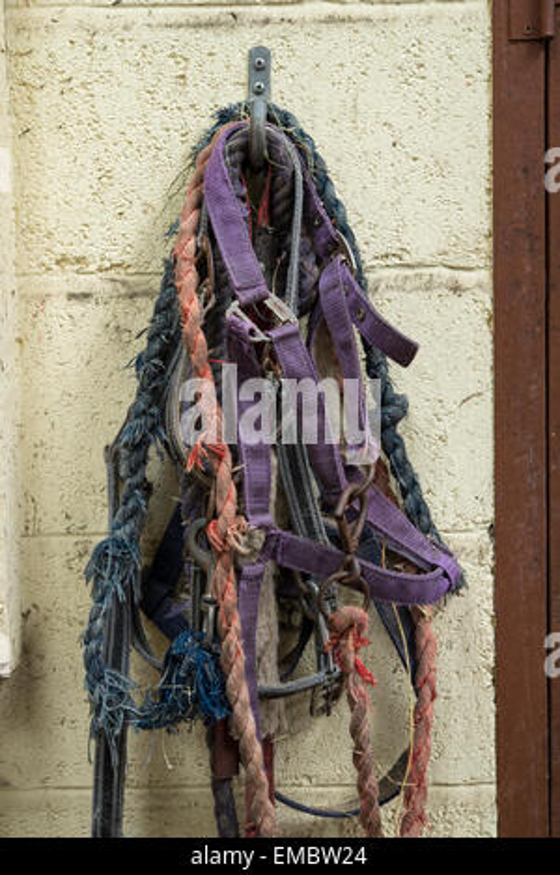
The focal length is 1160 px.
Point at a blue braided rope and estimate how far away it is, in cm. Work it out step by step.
Position in the image: (129, 521)
Edge pixels: (96, 734), (167, 263)
Apparent size = √((167 - 96)² + (734 - 263)²) = 476 px
True size ≈ 41.6 cm
Distance from the camera = focal length · true size / apparent size = 1160 · 41.6 / 476 = 101.4 cm
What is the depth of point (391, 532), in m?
1.024
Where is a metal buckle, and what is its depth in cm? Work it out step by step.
Position in the image: (273, 308)
Edge pixels: (226, 316), (294, 314)
Apparent size = √((294 - 226)² + (316 - 314)²) = 68 px
True size ≈ 5.6 cm
Distance from the camera = focal length · true size / apparent size = 1160 · 5.6 / 68 = 95.5 cm
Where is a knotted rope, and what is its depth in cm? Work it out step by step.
Position in the image: (224, 513)
Edge pixels: (202, 150), (258, 833)
Apparent size = √((258 - 202)² + (833 - 150)²) = 685 px
True size ≈ 55.8 cm
Distance from the camera = focal length · true size / apparent size = 1160 · 55.8 / 685 = 94.5 cm
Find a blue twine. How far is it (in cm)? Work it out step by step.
Position in the image: (185, 687)
Edge pixels: (163, 728), (208, 648)
Apparent size = √((208 - 163)² + (728 - 648)²) = 92 px
True size ≈ 7.7 cm
Distance from the camera = focal length · true size / apparent size = 1160 · 7.7 / 92 = 97.1 cm
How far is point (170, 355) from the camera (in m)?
1.043
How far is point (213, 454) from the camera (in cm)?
94.9
